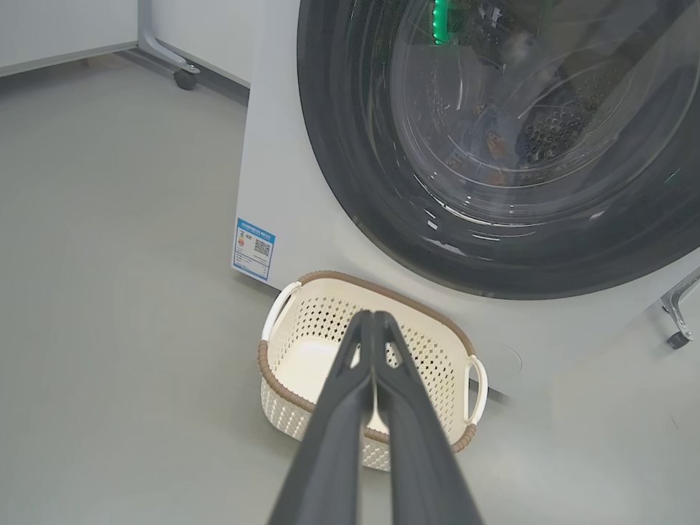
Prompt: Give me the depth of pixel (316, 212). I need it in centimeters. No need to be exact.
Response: 51

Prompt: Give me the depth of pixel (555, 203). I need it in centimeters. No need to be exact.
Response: 41

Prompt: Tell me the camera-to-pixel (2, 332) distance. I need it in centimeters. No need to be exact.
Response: 39

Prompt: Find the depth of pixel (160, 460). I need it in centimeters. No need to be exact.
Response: 39

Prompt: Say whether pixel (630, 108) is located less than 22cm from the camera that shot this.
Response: No.

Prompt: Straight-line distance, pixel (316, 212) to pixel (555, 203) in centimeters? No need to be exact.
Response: 31

